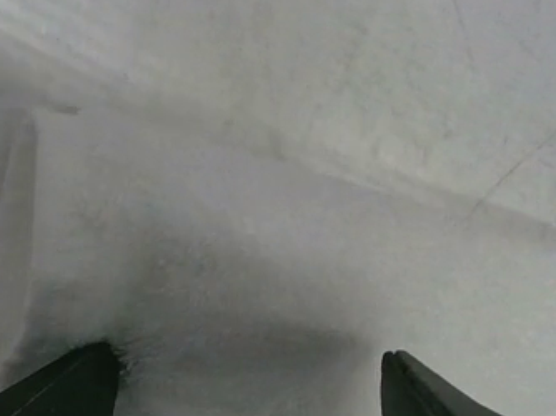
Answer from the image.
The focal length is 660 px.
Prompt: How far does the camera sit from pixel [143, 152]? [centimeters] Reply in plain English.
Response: Estimated at 14.6 cm.

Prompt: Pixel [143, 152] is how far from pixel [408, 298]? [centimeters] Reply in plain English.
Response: Straight line: 8.7 cm.

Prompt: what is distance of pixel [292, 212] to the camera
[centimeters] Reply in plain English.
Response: Somewhere near 16.5 cm.

